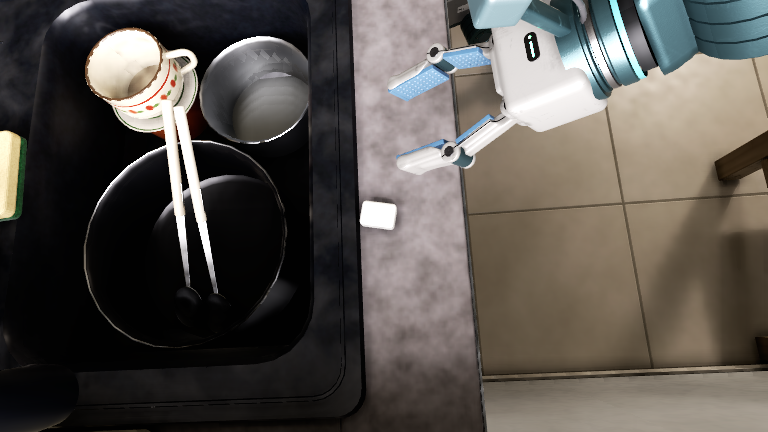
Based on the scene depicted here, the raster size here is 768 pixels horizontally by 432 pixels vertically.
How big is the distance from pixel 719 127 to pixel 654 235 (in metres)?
0.396

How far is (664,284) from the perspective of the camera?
1.305m

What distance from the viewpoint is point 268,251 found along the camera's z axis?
0.660 metres

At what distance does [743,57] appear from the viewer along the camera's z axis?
0.244 metres

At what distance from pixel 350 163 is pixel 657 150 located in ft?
4.087

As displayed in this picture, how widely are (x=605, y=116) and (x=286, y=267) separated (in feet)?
4.069

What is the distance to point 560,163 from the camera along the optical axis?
1.415 meters

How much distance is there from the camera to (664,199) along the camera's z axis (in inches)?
53.53

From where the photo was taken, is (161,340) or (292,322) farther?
(292,322)

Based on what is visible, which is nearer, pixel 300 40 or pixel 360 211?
pixel 360 211

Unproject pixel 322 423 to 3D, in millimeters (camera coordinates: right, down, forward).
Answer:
(-59, 201, 450)

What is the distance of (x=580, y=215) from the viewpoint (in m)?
1.373

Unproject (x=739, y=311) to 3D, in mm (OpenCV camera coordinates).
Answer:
(970, 260, 1270)

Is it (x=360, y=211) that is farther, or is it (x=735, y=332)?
(x=735, y=332)

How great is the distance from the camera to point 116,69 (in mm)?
641

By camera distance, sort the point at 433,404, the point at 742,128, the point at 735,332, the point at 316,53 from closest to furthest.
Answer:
the point at 433,404, the point at 316,53, the point at 735,332, the point at 742,128

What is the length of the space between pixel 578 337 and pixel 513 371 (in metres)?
0.204

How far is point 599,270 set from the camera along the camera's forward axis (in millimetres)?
1331

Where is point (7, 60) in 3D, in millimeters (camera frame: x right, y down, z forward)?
(-467, -193, 578)

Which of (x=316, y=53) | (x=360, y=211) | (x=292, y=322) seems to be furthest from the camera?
(x=292, y=322)

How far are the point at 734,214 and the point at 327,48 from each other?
1.343 meters

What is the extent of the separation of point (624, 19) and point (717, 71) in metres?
1.524

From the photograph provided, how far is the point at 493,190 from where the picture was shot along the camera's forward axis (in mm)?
1417
